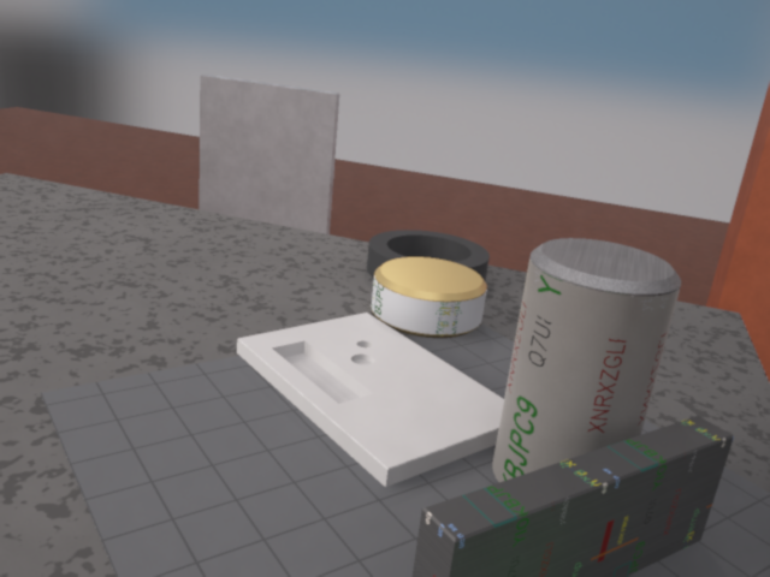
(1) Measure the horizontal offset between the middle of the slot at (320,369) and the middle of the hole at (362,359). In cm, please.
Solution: 3.1 cm
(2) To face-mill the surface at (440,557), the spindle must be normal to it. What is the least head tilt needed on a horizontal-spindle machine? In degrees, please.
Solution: 0°
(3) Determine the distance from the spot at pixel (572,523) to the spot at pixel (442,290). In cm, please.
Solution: 26.0 cm
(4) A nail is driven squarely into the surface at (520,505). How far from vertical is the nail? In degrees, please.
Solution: 0°
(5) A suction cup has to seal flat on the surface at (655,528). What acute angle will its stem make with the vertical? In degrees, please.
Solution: 90°
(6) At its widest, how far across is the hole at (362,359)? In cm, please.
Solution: 1.5 cm
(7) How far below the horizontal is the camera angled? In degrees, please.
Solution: 21°
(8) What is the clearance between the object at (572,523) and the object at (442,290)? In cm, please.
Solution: 20.4 cm
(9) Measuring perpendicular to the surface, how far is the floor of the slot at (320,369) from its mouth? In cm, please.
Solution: 0.9 cm
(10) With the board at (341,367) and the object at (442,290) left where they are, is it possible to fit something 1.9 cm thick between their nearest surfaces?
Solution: no
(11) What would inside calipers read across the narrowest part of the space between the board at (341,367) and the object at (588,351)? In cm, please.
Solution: 0.8 cm
